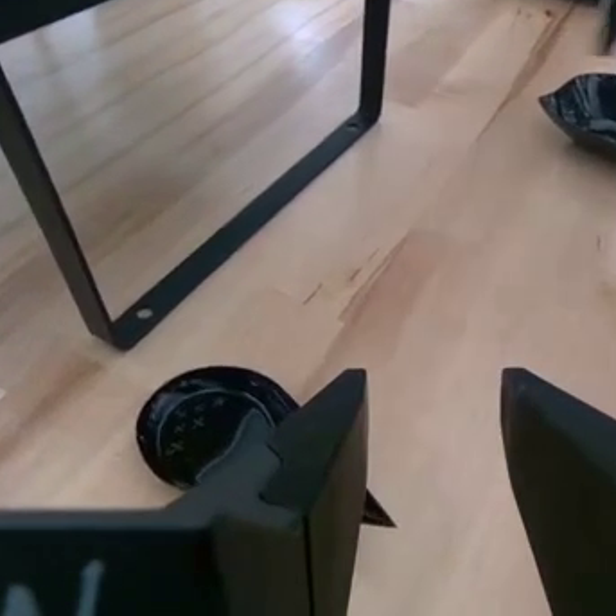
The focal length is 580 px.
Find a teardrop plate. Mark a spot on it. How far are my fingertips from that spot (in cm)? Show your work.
Where the fingertips would meet: pixel (439, 401), depth ≈ 11.0 cm
Teardrop plate: pixel (211, 424), depth ≈ 20.3 cm
Ahead = object depth − fingertip depth = 20.3 − 11.0 = 9.3 cm
Right of the fingertips ≈ -7.1 cm
Down from the fingertips ≈ 2.5 cm
Total distance = √(ahead² + right² + down²) = √(9.3² + (-7.1)² + 2.5²) = 12.0 cm
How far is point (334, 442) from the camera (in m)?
0.074
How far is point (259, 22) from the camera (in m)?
0.441
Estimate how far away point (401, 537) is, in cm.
19.3
